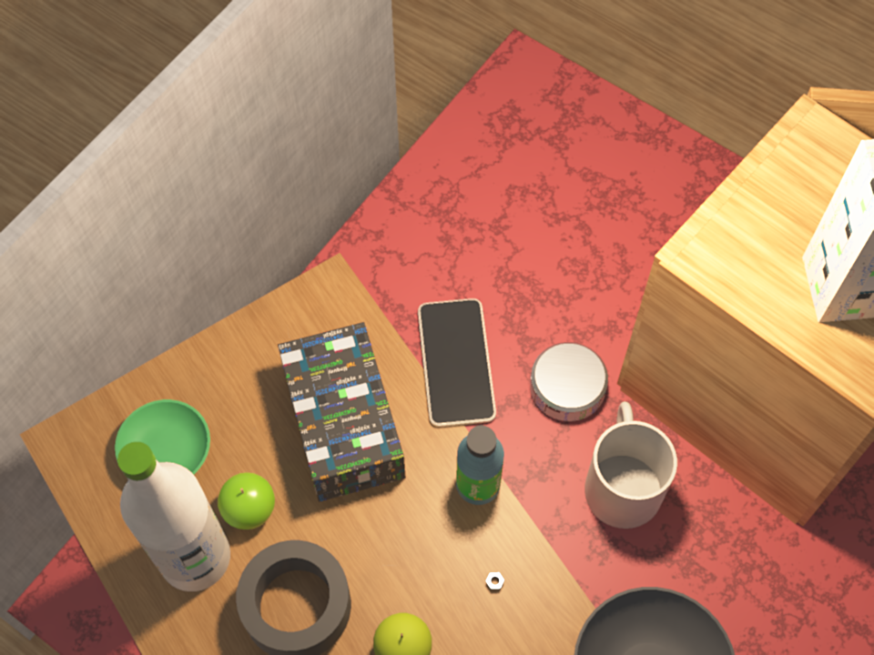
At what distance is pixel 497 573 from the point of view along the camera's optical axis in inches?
54.24

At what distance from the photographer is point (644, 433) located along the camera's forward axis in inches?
54.10

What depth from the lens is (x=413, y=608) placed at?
4.496 ft

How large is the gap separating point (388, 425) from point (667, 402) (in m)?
0.302

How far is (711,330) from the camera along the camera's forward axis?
123.5 cm

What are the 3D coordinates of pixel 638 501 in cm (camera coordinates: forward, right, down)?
(132.8, 20.4, 17.6)

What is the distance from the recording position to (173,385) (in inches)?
58.36

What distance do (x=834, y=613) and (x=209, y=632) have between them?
65.0 cm

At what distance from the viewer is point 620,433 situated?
137.8cm

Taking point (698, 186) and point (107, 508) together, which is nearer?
point (107, 508)

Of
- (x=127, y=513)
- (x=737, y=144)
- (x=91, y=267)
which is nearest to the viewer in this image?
(x=127, y=513)

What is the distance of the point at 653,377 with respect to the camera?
1395 mm

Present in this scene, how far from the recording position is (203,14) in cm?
254.7

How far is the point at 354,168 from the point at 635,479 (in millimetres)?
847

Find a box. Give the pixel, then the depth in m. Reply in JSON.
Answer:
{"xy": [342, 411], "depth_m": 1.393}

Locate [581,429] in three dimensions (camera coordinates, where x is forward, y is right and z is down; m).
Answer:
(1.459, 0.160, 0.114)

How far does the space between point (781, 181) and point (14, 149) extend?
63.51 inches

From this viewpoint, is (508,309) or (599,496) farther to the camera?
(508,309)
